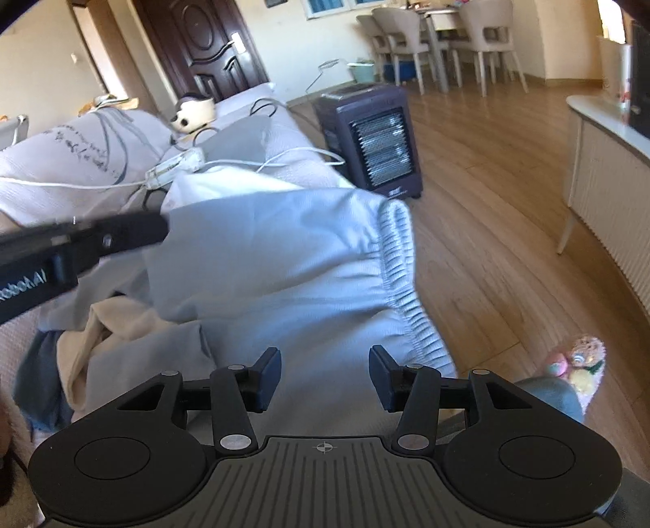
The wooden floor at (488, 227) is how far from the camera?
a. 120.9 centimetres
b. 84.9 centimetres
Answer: b. 84.9 centimetres
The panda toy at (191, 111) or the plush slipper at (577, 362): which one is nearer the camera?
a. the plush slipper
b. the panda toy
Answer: a. the plush slipper
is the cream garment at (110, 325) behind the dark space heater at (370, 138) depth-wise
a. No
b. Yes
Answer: a. No
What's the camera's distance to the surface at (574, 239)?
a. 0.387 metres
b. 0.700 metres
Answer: b. 0.700 metres
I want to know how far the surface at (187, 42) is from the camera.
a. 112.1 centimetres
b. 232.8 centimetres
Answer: b. 232.8 centimetres
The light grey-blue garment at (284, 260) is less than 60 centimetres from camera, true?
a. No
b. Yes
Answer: b. Yes
